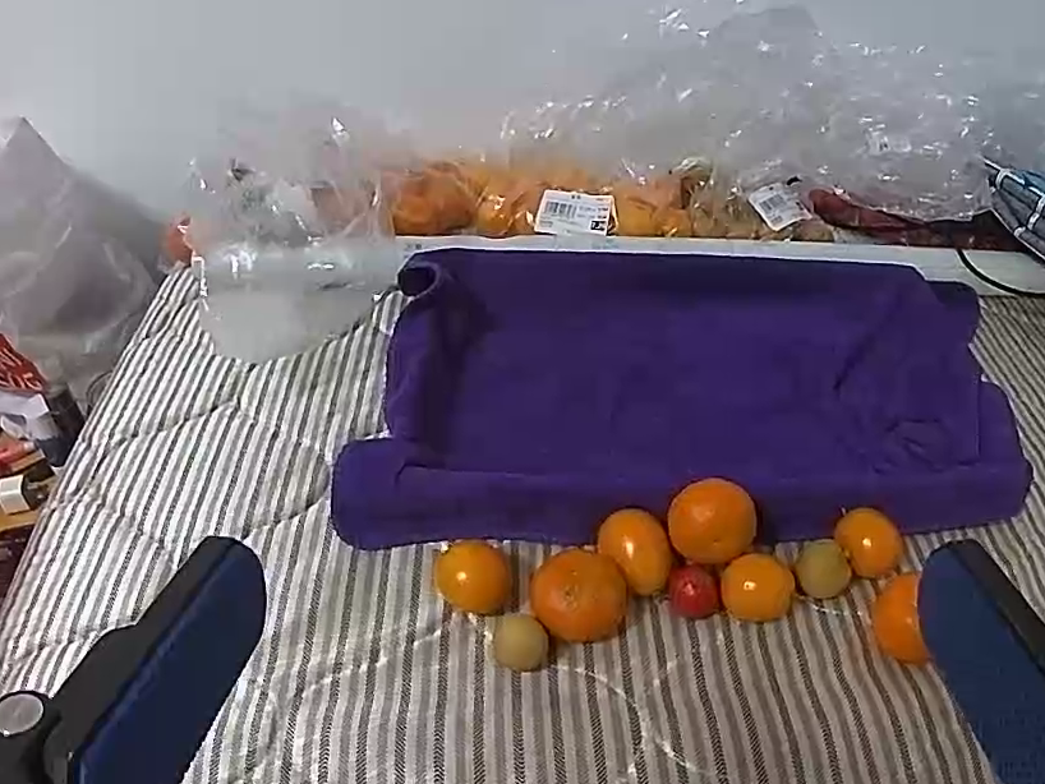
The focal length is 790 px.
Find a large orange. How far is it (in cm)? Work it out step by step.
Pixel: (708, 515)
Endpoints: (668, 522), (755, 522)
Size in pixels = 755 - 668 = 87 px
True size ≈ 3.9 cm
Depth = focal length · true size / size in pixels = 790 · 3.9 / 87 = 35.4 cm
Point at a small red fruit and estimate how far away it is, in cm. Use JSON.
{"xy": [694, 590], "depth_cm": 33.6}
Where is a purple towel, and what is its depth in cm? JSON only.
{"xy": [552, 388], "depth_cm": 46.4}
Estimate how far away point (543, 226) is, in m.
0.596
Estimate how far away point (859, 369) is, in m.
0.481
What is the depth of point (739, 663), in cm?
32.1
